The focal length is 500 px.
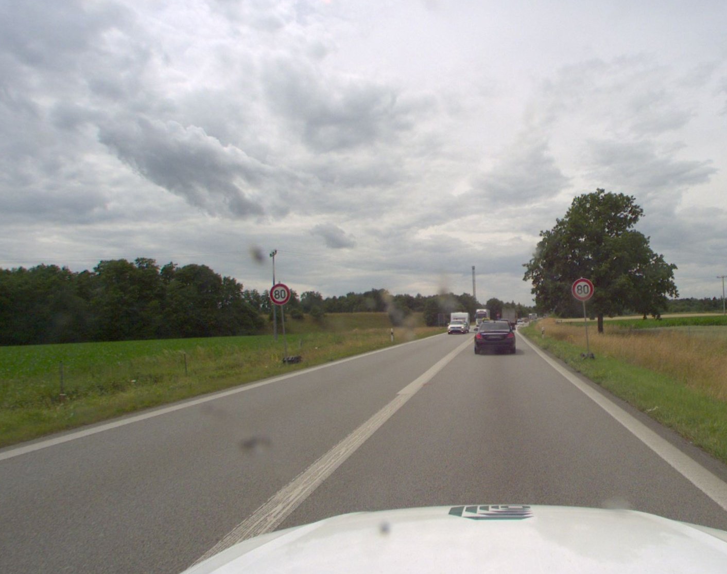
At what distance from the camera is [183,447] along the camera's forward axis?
22.5ft

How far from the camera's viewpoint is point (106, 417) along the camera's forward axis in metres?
9.37

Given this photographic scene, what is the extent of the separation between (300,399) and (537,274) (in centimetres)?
3193

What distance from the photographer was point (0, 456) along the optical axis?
699 centimetres

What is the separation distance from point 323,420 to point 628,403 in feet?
16.8

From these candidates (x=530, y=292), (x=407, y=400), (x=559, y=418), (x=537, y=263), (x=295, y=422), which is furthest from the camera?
(x=530, y=292)

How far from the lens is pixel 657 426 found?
5.99 metres

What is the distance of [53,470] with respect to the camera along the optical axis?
20.0 feet

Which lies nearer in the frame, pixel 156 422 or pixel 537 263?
pixel 156 422

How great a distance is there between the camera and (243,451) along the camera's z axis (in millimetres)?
6363

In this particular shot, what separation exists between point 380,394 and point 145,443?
14.8ft

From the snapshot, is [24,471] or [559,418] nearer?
[24,471]

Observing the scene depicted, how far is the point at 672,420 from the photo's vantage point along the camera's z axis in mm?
6032

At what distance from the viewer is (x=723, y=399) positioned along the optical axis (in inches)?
340

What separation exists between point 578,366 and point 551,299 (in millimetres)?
24659

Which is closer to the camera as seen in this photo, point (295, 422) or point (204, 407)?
point (295, 422)

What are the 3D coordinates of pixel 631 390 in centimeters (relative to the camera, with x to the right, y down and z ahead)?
(520, 198, 877)

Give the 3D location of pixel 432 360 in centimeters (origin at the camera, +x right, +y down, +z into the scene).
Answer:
(270, 275, 1892)

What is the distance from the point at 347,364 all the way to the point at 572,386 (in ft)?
31.0

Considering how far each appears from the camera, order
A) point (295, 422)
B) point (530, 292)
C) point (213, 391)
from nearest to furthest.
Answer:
point (295, 422), point (213, 391), point (530, 292)

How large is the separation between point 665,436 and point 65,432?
8392 millimetres

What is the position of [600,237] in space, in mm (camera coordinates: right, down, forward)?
(18975, -4041, 37297)

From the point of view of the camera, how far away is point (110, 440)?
7608 mm
